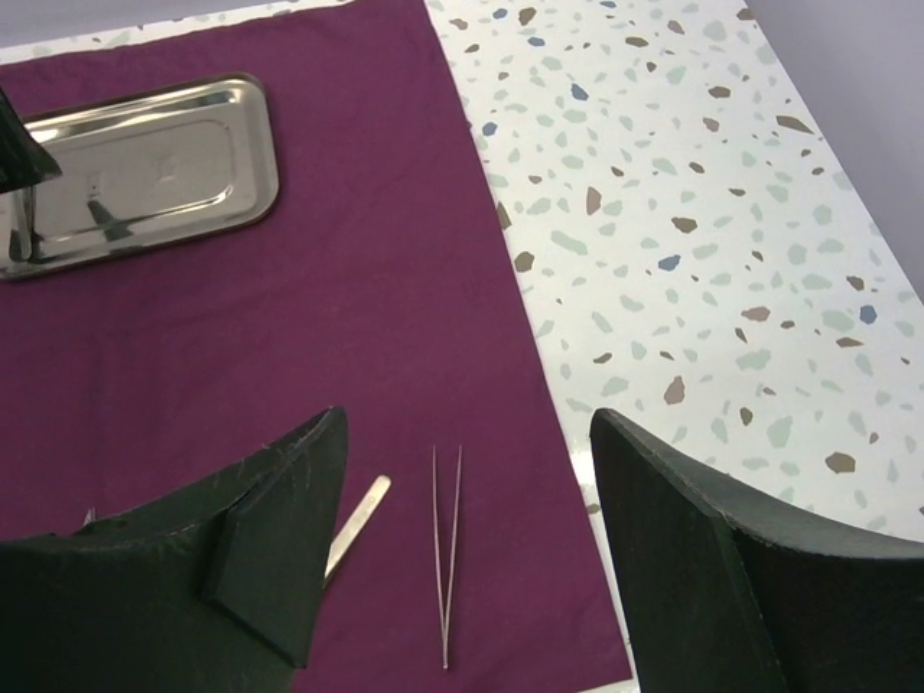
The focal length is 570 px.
To grab the thin tweezers, do I steer left or right?
Pretty sure it's left.

